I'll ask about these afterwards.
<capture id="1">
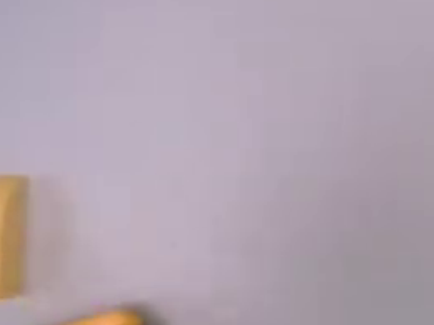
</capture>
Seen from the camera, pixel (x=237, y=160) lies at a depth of 27.3 centimeters.
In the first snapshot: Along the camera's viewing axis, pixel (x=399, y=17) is 26.7 centimeters out.
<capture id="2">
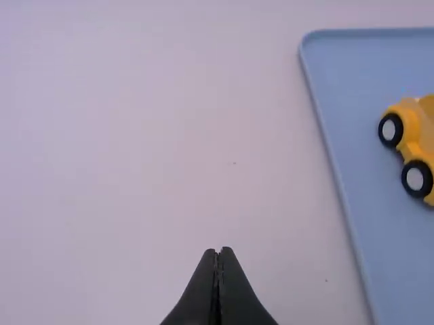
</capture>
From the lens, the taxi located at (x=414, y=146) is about 21.0 centimeters away.
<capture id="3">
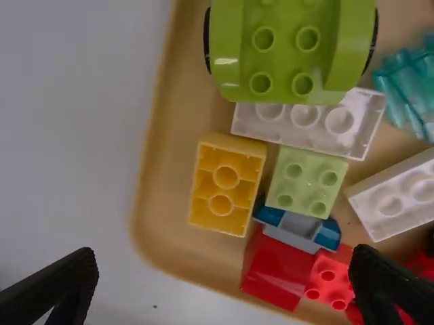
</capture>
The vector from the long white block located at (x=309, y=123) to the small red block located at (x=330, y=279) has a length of 9.4 centimeters.
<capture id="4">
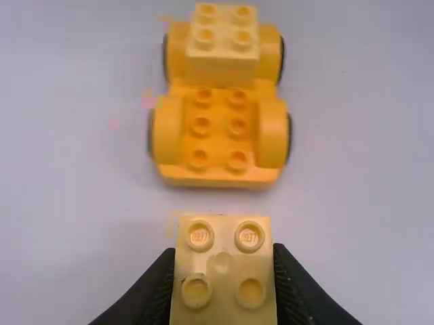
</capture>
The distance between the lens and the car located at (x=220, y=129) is 11.7 centimeters.
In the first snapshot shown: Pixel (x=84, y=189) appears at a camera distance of 28.1 centimeters.
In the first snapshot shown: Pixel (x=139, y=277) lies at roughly 27.5 centimeters from the camera.
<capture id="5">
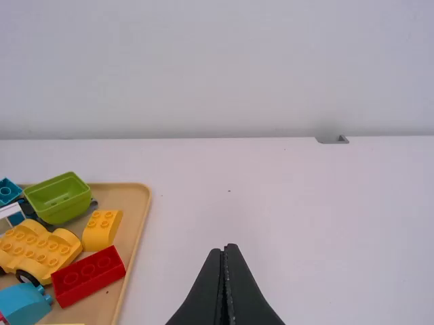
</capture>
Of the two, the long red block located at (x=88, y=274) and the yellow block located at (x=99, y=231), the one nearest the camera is the long red block.
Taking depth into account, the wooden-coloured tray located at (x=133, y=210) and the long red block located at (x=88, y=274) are 12.1 centimeters apart.
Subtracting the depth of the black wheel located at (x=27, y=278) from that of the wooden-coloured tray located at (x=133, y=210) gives 11.6 centimeters.
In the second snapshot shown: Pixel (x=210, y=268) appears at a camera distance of 7.6 centimeters.
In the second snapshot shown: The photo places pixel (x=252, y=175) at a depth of 22.4 centimeters.
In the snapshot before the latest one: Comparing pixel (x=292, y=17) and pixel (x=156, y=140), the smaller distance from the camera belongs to pixel (x=156, y=140).
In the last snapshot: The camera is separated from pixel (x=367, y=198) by 40.6 centimeters.
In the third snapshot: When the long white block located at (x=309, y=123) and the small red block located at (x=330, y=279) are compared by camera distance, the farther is the small red block.
